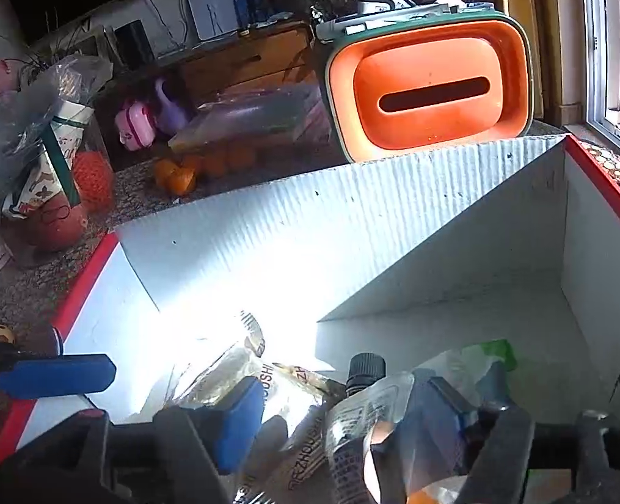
From the lens, pixel (616, 18) is about 115.6 centimeters away.
Looking through the camera, pixel (7, 293) is about 50.1 centimeters away.
Relative to pixel (475, 104), pixel (593, 69) is further back by 88.1 centimeters.
Pixel (258, 2) is at a depth of 174.4 centimeters.
